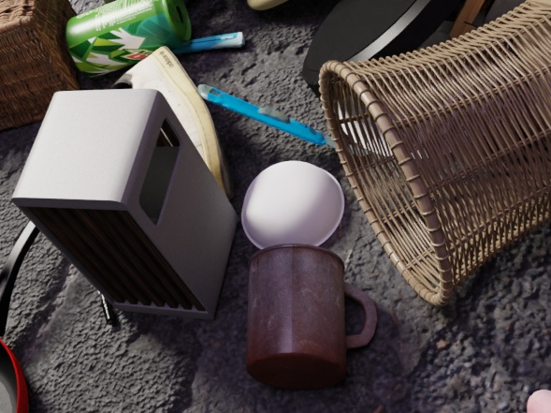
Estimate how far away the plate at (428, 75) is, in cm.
92.1
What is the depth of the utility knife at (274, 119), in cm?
91.1
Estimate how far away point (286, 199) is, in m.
0.862
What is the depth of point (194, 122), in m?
0.926
